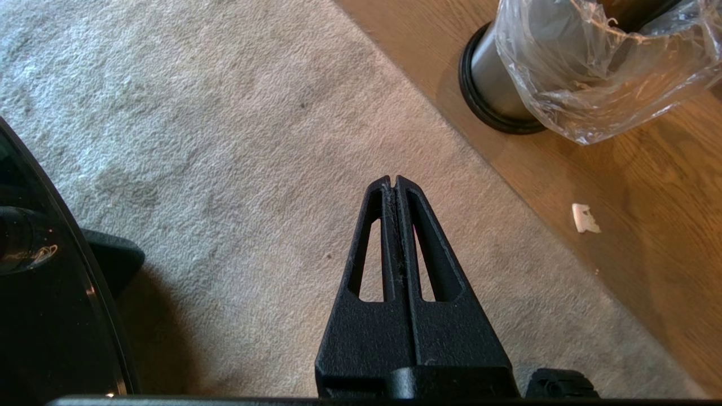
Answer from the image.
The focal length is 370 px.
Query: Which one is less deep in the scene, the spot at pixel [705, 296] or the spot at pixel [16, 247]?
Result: spot at pixel [16, 247]
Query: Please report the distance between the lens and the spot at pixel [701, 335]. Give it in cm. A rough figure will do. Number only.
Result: 67
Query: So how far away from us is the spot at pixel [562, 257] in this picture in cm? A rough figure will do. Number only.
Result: 67
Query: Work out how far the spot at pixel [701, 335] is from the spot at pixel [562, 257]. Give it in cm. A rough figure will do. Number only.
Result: 29
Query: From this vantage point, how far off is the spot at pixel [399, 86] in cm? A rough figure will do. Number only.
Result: 70
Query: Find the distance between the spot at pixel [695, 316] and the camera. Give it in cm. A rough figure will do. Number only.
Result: 67
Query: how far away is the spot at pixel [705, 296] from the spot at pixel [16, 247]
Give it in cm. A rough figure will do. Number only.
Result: 97
